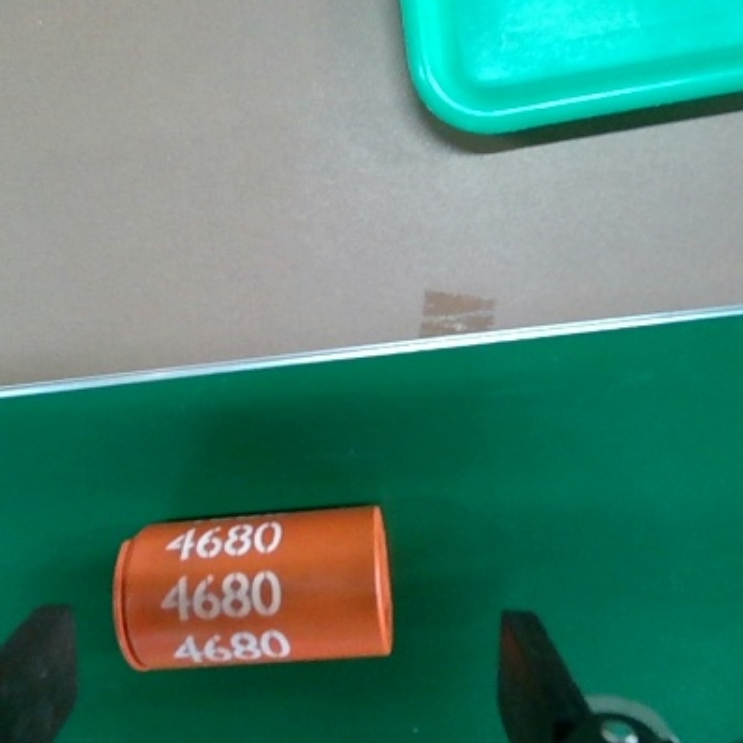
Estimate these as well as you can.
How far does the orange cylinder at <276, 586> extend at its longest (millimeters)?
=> 82 millimetres
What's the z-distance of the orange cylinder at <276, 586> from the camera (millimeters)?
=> 211 millimetres
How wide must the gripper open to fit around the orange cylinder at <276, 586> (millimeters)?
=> 43 millimetres
